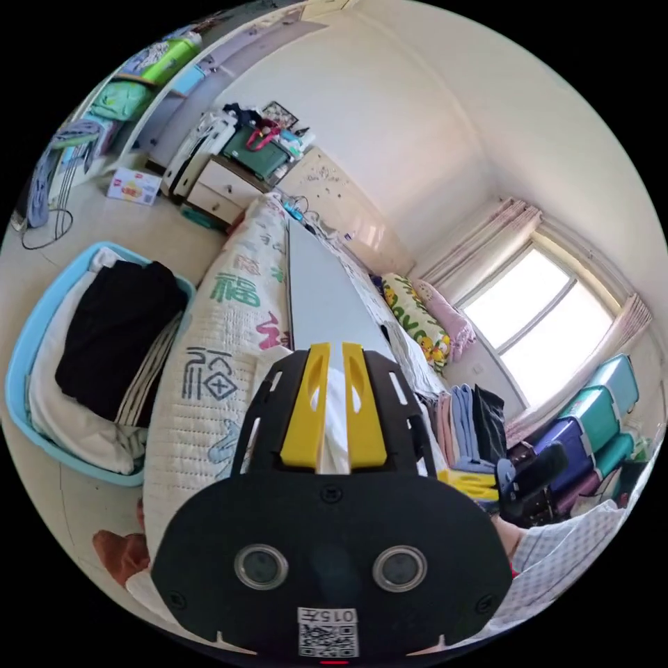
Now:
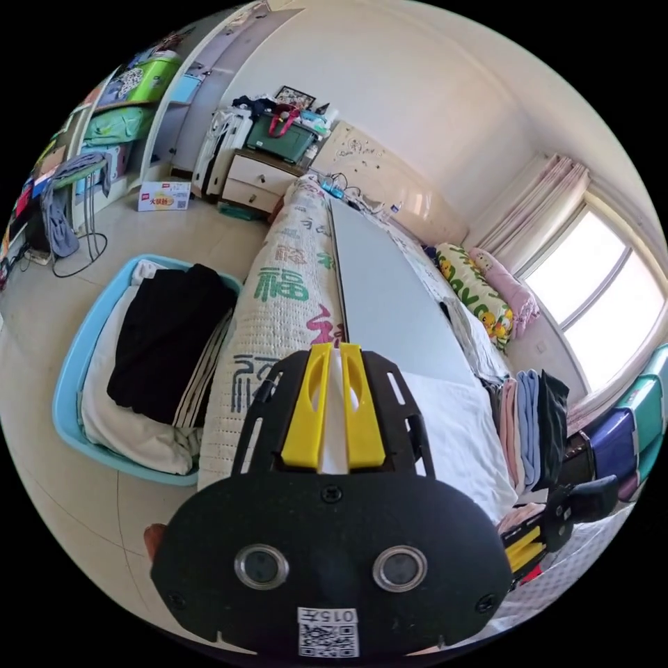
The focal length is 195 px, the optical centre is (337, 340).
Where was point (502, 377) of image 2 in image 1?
[438, 393]
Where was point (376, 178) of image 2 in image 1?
[336, 206]
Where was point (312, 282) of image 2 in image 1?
[264, 292]
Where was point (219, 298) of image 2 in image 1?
[171, 299]
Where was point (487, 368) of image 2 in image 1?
[423, 385]
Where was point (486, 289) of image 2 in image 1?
[425, 316]
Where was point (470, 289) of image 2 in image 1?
[410, 316]
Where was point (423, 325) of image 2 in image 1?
[363, 343]
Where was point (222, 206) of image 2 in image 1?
[185, 209]
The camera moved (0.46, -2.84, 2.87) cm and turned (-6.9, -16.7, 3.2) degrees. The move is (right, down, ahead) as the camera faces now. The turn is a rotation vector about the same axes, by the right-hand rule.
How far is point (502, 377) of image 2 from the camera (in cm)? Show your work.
In image 1: (438, 393)
Lens distortion: too large to triangulate
Depth: about 61.9 cm
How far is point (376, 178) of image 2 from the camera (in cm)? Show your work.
In image 1: (336, 206)
Lens distortion: too large to triangulate
Depth: about 145.4 cm
